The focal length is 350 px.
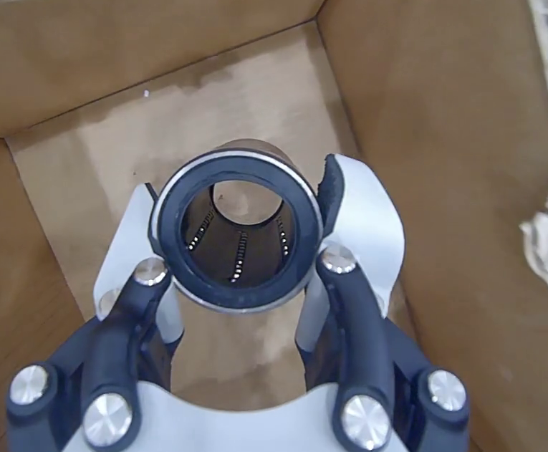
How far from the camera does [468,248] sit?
0.151m

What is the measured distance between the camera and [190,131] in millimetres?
211

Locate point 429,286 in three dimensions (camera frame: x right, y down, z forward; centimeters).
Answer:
(9.0, 3.6, 21.0)

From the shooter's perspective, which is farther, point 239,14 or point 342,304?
point 239,14

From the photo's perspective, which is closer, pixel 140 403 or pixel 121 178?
pixel 140 403

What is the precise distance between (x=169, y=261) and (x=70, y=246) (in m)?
0.159

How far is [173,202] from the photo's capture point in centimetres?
9.8

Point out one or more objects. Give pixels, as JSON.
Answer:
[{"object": "linear bearing", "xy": [235, 249]}]

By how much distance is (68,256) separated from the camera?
21.9 centimetres

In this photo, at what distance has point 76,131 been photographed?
20.2 centimetres

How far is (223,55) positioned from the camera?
202 millimetres

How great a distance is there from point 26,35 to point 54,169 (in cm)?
12.6

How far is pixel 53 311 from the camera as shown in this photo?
0.202 meters

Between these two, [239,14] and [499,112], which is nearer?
[499,112]

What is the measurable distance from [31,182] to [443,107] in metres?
0.235

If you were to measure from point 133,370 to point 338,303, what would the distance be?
0.153 feet

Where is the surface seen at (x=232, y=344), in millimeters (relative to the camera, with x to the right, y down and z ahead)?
(-31, 82, 247)

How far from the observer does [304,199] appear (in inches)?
3.83
